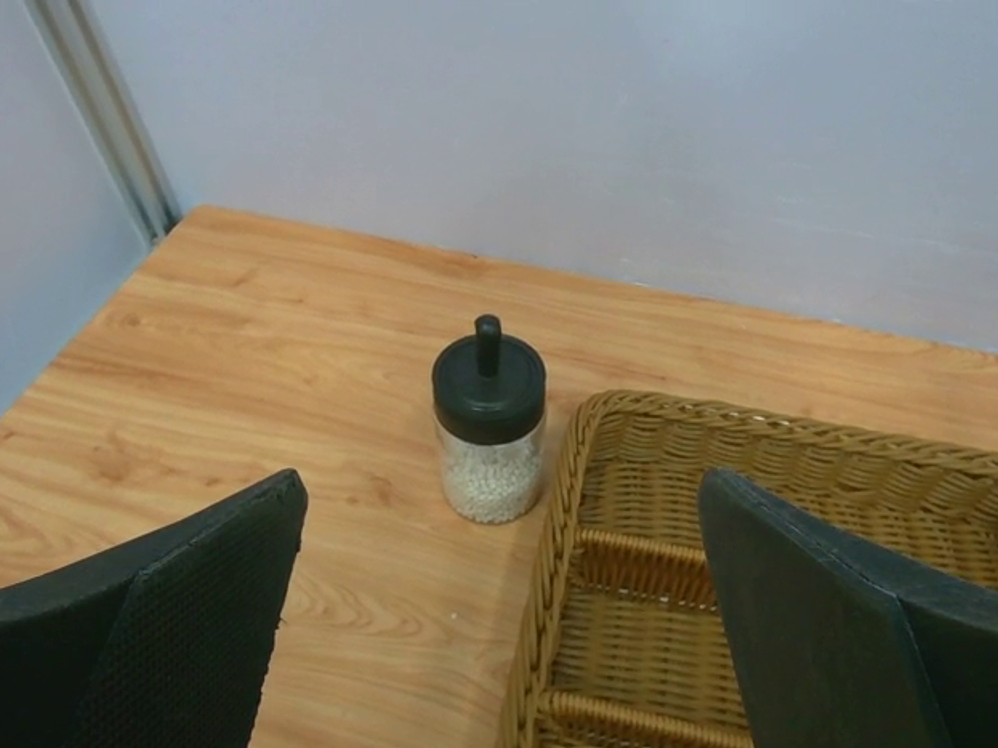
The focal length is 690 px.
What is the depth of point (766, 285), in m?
0.54
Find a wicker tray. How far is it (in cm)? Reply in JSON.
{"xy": [617, 604], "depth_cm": 39.4}
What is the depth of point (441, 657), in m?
0.38
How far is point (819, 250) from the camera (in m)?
0.50
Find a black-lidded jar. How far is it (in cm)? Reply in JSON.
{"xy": [489, 377], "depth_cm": 36.6}
